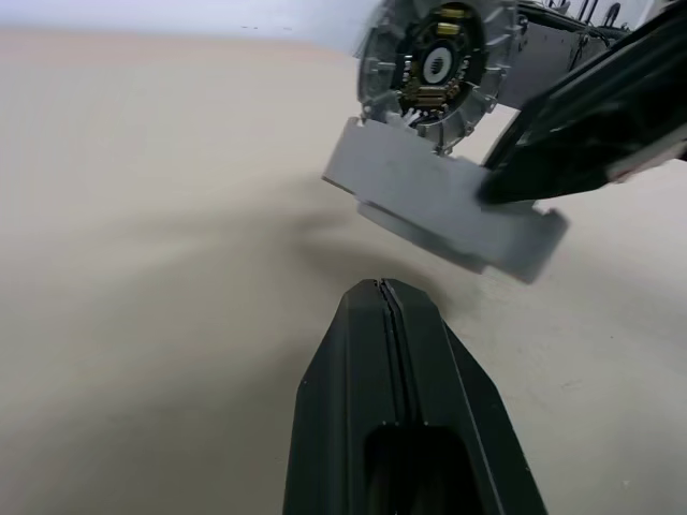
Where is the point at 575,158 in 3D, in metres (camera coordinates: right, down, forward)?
(0.066, -0.029, 0.118)

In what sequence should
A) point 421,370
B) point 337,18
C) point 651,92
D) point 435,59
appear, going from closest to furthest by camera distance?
point 421,370, point 651,92, point 435,59, point 337,18

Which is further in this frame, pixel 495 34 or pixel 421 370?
pixel 495 34

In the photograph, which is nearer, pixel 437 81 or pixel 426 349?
pixel 426 349

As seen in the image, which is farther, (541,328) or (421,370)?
(541,328)

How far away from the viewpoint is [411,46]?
0.452ft

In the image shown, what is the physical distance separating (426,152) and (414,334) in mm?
87

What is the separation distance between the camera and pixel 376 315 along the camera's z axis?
0.244 ft

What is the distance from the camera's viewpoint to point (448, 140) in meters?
0.155

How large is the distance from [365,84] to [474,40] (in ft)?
0.130

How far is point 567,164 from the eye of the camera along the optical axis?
12.0 cm

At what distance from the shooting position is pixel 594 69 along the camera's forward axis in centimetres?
10.4

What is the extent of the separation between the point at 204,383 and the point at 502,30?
144mm

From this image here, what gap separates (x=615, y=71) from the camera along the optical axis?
108 mm

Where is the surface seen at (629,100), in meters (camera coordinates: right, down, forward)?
(0.073, -0.041, 0.105)

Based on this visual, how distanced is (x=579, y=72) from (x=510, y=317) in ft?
0.317

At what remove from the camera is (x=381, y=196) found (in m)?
0.143

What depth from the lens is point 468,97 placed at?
15.0 centimetres

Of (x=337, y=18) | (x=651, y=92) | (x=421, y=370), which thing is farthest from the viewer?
(x=337, y=18)

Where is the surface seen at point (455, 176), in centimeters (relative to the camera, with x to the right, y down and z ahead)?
(3.6, -2.7, 13.5)

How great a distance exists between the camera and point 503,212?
0.131 metres
